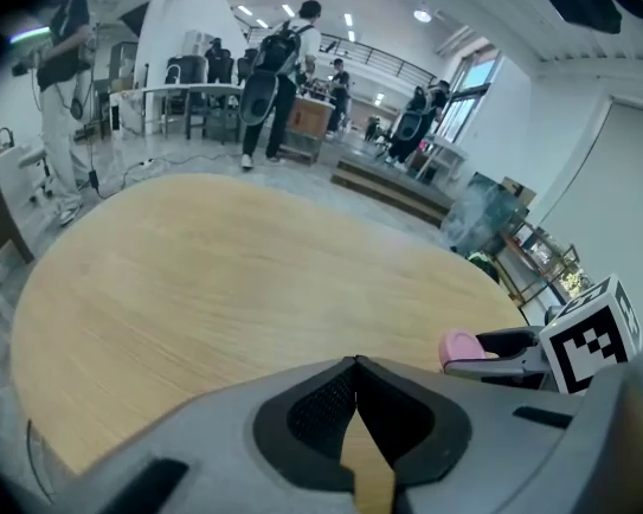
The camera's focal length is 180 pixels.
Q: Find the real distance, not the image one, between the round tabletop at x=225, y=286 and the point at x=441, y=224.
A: 230.9 centimetres
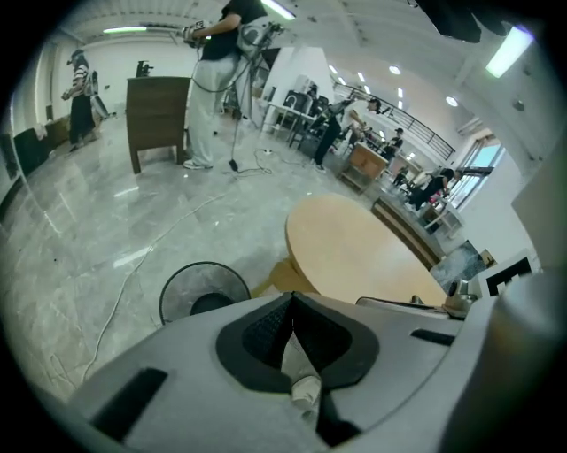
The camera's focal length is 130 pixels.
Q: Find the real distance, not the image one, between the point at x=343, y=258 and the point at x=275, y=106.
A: 372.6 centimetres
